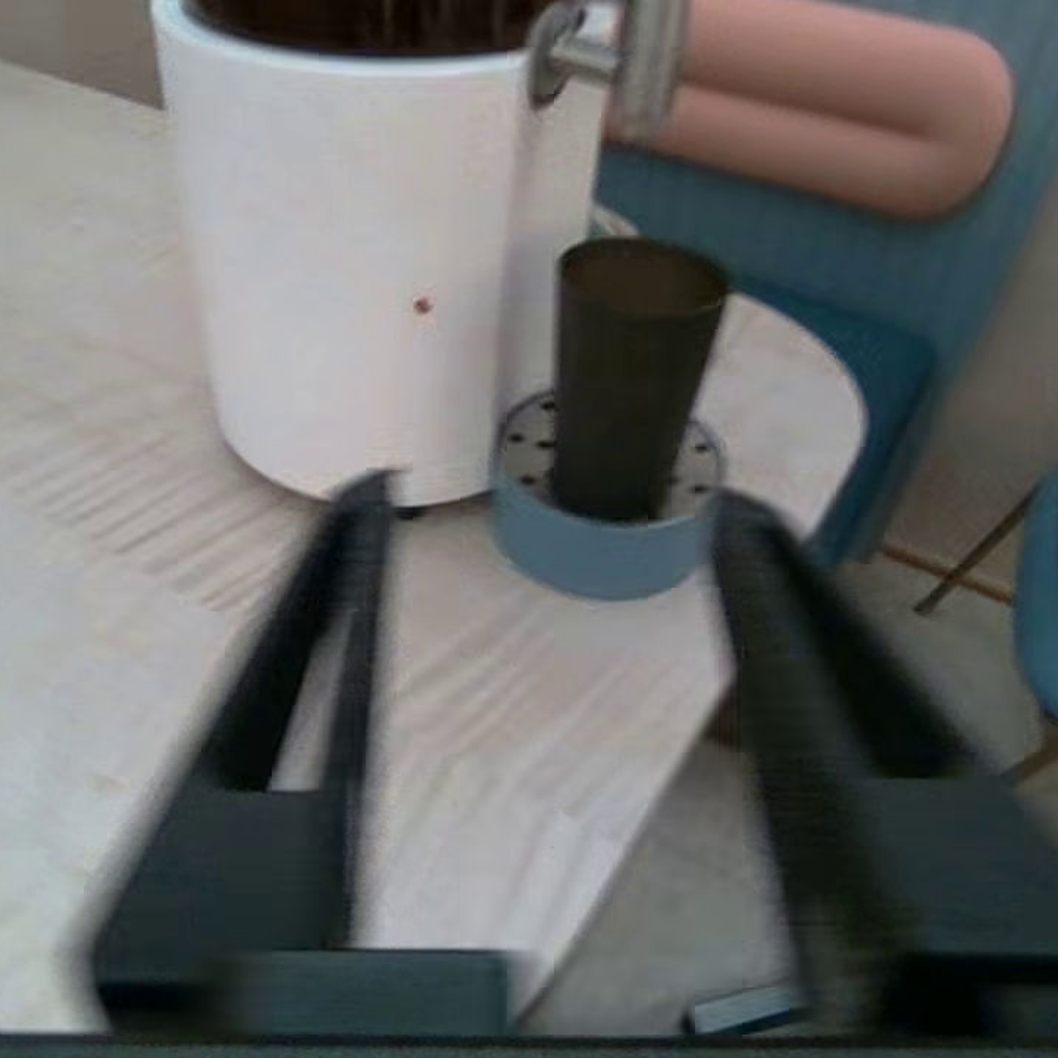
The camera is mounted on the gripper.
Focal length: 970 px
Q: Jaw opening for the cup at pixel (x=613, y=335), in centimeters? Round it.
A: My estimate is 7cm.
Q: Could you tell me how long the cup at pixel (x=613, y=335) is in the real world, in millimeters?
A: I'd guess 136mm.
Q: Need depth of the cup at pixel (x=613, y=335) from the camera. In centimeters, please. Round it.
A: Depth: 42cm.
